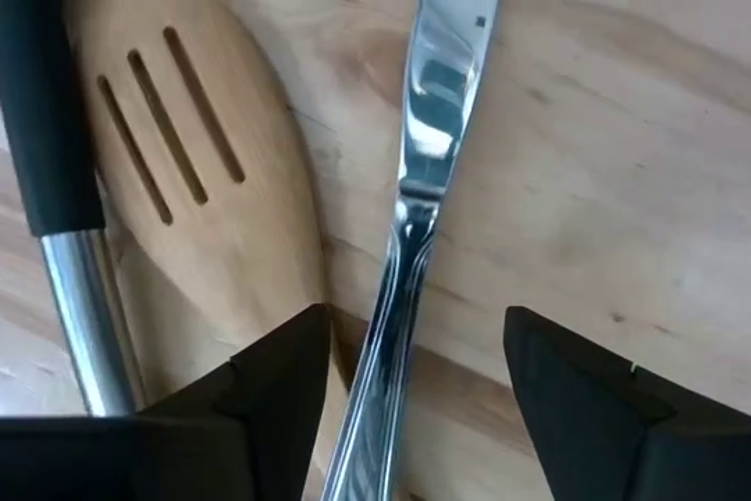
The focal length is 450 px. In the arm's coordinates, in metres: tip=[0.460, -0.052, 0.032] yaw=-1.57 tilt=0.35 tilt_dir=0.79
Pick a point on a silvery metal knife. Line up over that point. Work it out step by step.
Silvery metal knife: pixel (410, 237)
Going straight down, the gripper lands at: (437, 316)
Error right in the picture ≈ -0.005 m
Error up in the picture ≈ 0.022 m
Picture right, in the arm's axes = (cos(yaw), sin(yaw)) = (cos(-1.57), sin(-1.57)) = (0.001, -1.000)
Picture up, in the arm's axes = (-sin(yaw), cos(yaw)) = (1.000, 0.001)
Move = error right × picture right + error up × picture up = -0.005 × (0.001, -1.000) + 0.022 × (1.000, 0.001) = (0.022, 0.005) m
Goal = tip + move = (0.460, -0.052) + (0.022, 0.005) = (0.482, -0.047) m
Distance to move = √(0.022² + 0.005²) = 0.023 m
Lined up already (within 0.02 m)? 0.023 ≥ 0.02, so no
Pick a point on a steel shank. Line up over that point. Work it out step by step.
Steel shank: pixel (88, 323)
Going straight down, the gripper lands at: (437, 316)
Error right in the picture ≈ -0.096 m
Error up in the picture ≈ -0.002 m
Picture right, in the arm's axes = (cos(yaw), sin(yaw)) = (cos(-1.57), sin(-1.57)) = (0.001, -1.000)
Picture up, in the arm's axes = (-sin(yaw), cos(yaw)) = (1.000, 0.001)
Move = error right × picture right + error up × picture up = -0.096 × (0.001, -1.000) + (-0.002) × (1.000, 0.001) = (-0.002, 0.096) m
Goal = tip + move = (0.460, -0.052) + (-0.002, 0.096) = (0.458, 0.044) m
Distance to move = √((-0.002)² + 0.096²) = 0.096 m
Lined up already (within 0.02 m)? 0.096 ≥ 0.02, so no
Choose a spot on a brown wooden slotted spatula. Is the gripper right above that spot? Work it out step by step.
Brown wooden slotted spatula: pixel (195, 180)
Going straight down, the gripper lands at: (437, 316)
Error right in the picture ≈ -0.064 m
Error up in the picture ≈ 0.038 m
Picture right, in the arm's axes = (cos(yaw), sin(yaw)) = (cos(-1.57), sin(-1.57)) = (0.001, -1.000)
Picture up, in the arm's axes = (-sin(yaw), cos(yaw)) = (1.000, 0.001)
Move = error right × picture right + error up × picture up = -0.064 × (0.001, -1.000) + 0.038 × (1.000, 0.001) = (0.038, 0.064) m
Goal = tip + move = (0.460, -0.052) + (0.038, 0.064) = (0.498, 0.012) m
Distance to move = √(0.038² + 0.064²) = 0.074 m
Lined up (within 0.02 m)? 0.074 ≥ 0.02, so no
